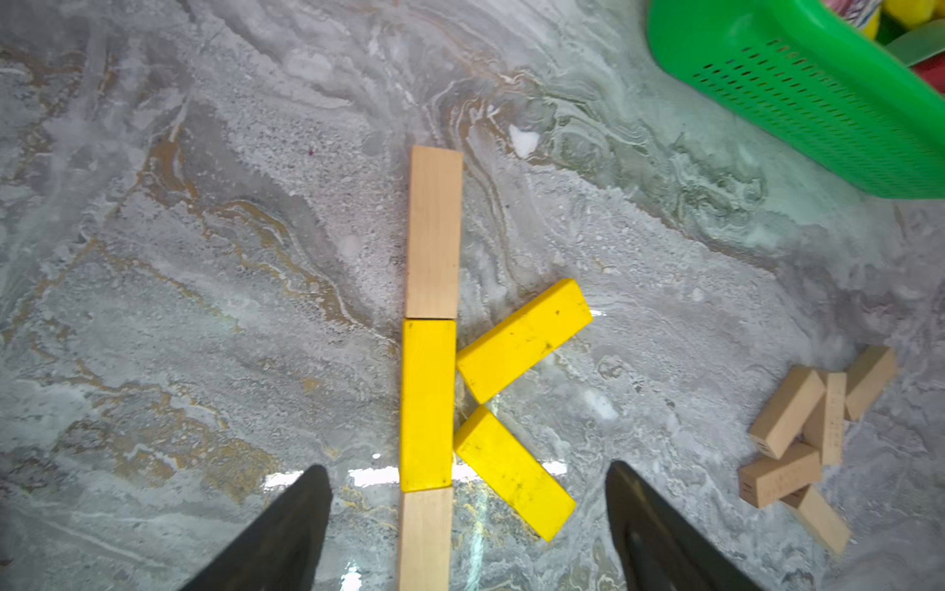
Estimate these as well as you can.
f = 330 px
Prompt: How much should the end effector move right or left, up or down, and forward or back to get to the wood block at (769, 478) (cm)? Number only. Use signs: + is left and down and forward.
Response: (-24.2, 15.9, 11.1)

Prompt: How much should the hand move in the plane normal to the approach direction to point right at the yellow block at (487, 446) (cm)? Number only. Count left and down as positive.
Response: (-1.1, 8.0)

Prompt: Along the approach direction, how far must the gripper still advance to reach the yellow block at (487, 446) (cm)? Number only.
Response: 7.6

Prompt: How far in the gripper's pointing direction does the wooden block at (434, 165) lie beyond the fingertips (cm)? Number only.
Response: 13.2

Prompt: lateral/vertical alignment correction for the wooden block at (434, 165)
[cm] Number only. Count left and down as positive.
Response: (1.9, -6.3)

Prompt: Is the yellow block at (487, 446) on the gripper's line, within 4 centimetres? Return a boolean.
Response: False

